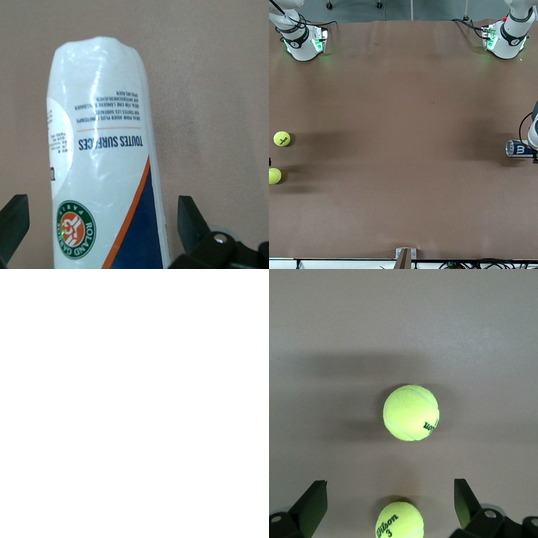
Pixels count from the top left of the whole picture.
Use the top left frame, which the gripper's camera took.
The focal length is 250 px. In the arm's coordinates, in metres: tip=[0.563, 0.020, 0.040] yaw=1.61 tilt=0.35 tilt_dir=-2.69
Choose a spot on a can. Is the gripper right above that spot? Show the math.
Can: at (98, 125)
Going straight down, the gripper lands at: (103, 210)
Gap right in the image ≈ 0.004 m
Gap up in the image ≈ 0.051 m
Image right, in the arm's axes = (cos(yaw), sin(yaw)) = (cos(1.61), sin(1.61)) = (-0.039, 0.999)
Image up, in the arm's axes = (-sin(yaw), cos(yaw)) = (-0.999, -0.039)
Move = gap right · image right + gap up · image up = 0.004 · (-0.039, 0.999) + 0.051 · (-0.999, -0.039) = (-0.051, 0.002) m
Goal = tip + move = (0.563, 0.020) + (-0.051, 0.002) = (0.512, 0.022) m
Length of the move = √((-0.051)² + 0.002²) = 0.051 m
Lined up (within 0.02 m)? 0.051 ≥ 0.02, so no
